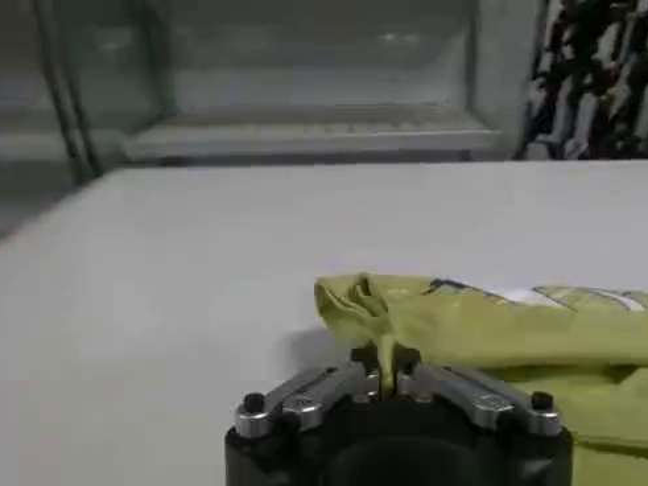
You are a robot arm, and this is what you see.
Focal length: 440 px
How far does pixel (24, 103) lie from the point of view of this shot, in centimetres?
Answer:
115.3 centimetres
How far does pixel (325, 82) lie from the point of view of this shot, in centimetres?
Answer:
131.4 centimetres
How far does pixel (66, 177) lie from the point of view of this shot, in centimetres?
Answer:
103.6 centimetres
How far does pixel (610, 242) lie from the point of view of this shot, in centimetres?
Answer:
36.7 centimetres
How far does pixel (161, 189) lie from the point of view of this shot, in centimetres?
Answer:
54.1 centimetres
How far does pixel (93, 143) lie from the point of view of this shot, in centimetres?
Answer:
96.7 centimetres
